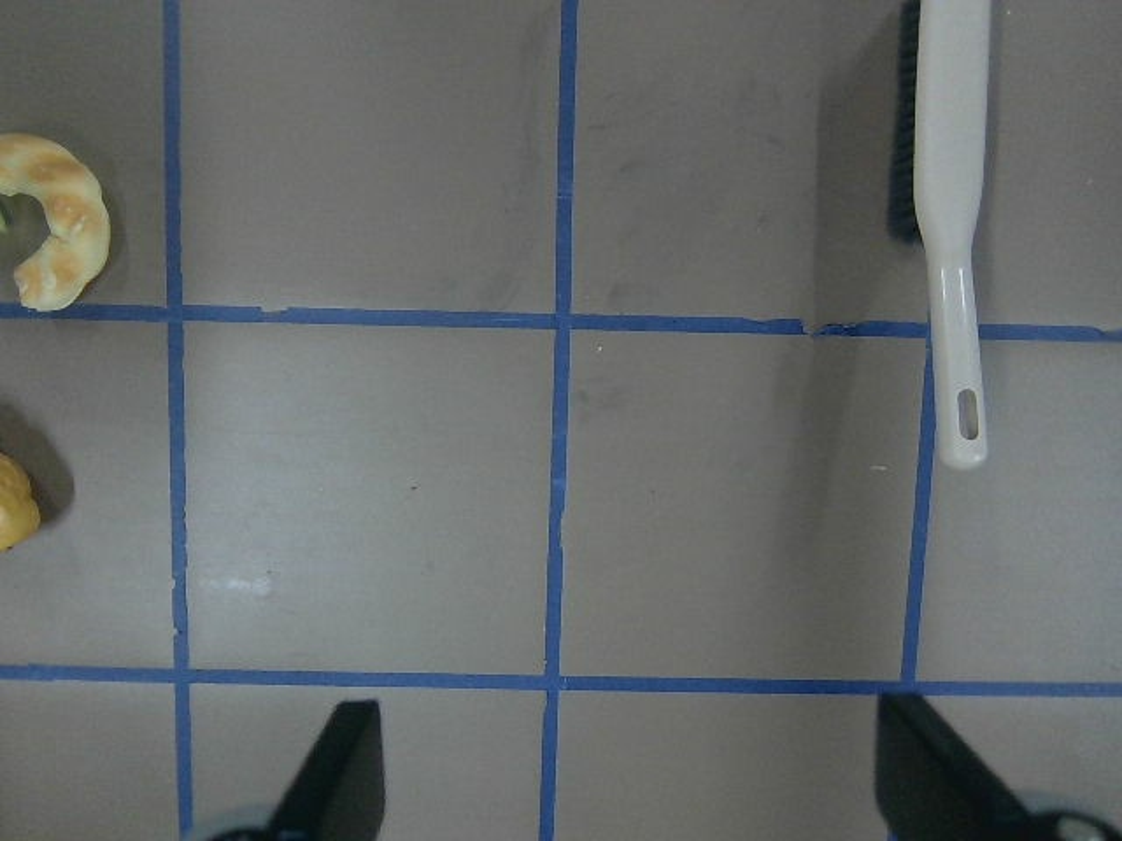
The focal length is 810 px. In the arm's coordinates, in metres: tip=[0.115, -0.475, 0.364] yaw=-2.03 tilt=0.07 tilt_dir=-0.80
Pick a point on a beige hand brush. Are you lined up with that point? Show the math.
Beige hand brush: at (947, 211)
Spot straight below the gripper: (576, 490)
Offset right in the picture ≈ 0.208 m
Offset up in the picture ≈ 0.159 m
Picture right, in the arm's axes = (cos(yaw), sin(yaw)) = (cos(-2.03), sin(-2.03)) = (-0.443, -0.896)
Picture up, in the arm's axes = (-sin(yaw), cos(yaw)) = (0.896, -0.443)
Move = offset right × picture right + offset up × picture up = 0.208 × (-0.443, -0.896) + 0.159 × (0.896, -0.443) = (0.050, -0.257) m
New position = tip + move = (0.115, -0.475) + (0.050, -0.257) = (0.165, -0.732) m
Distance to move = √(0.050² + (-0.257)²) = 0.262 m
Lined up (within 0.02 m)? 0.262 ≥ 0.02, so no
